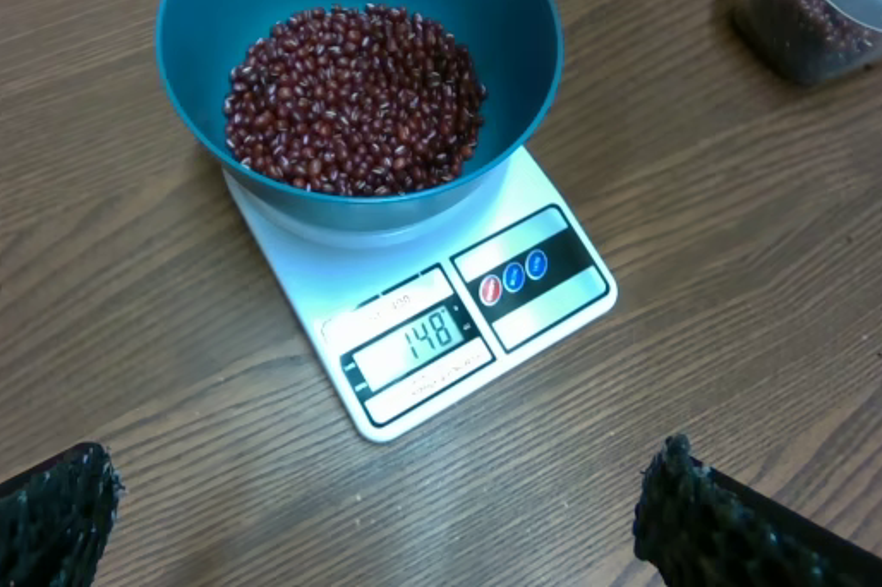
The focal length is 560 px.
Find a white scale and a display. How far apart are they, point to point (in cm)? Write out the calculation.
White scale: pixel (438, 301), depth ≈ 27.4 cm
Display: pixel (429, 335), depth ≈ 26.9 cm
Difference across the image ≈ 1.7 cm
Depth difference = 27.4 - 26.9 = 0.5 cm
Distance = √(difference across the image² + depth difference²) = √(1.7² + 0.5²) = 1.8 cm
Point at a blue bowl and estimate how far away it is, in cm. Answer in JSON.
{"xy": [491, 4], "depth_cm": 27.0}
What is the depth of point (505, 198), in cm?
29.2
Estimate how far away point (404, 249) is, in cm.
27.8
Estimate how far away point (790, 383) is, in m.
0.289
